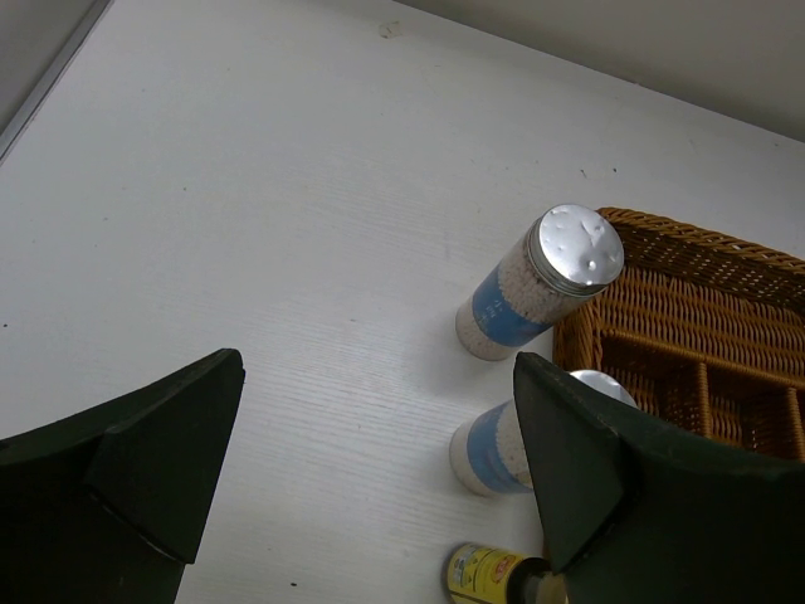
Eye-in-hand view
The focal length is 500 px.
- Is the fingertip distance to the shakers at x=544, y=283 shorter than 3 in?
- no
